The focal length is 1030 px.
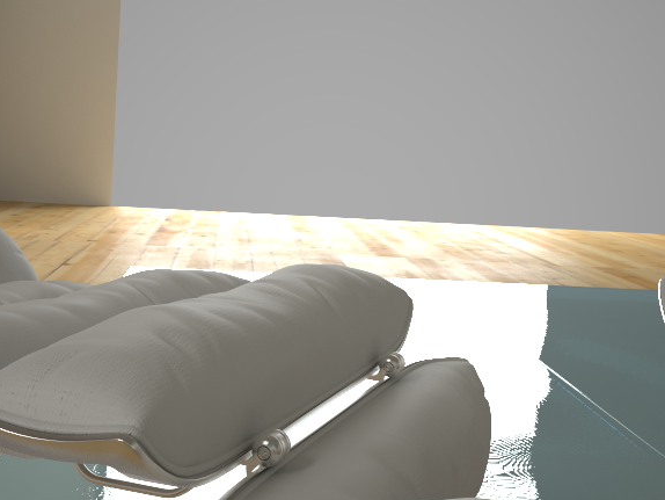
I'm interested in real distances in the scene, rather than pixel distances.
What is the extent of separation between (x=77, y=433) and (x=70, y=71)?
589 centimetres

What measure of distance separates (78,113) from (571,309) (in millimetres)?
3806

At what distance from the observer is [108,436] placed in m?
0.55

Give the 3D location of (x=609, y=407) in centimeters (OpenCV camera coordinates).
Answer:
(56, 32, 210)

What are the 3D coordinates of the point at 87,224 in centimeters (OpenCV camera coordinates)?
(-122, -13, 510)

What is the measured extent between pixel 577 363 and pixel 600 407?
413mm

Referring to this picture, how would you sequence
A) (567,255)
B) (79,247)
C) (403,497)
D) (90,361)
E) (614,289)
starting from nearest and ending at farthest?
(90,361) → (403,497) → (614,289) → (79,247) → (567,255)

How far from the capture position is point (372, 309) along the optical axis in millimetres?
947

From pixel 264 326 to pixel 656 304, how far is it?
3.04 meters

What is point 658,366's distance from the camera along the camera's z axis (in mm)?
2537

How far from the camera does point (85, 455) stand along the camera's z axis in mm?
558

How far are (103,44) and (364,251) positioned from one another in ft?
8.13

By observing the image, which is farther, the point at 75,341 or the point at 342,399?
the point at 342,399

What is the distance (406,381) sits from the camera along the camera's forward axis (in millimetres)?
938

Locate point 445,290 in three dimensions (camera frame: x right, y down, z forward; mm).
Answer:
(392, 140, 3585)

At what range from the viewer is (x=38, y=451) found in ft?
1.87

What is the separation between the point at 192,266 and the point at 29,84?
2.86 m

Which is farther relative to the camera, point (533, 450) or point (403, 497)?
point (533, 450)

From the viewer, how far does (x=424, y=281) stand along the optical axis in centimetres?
378

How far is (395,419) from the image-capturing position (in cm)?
82

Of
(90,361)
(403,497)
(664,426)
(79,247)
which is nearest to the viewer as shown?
(90,361)

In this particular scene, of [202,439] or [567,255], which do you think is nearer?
[202,439]

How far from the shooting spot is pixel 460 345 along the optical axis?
265 centimetres
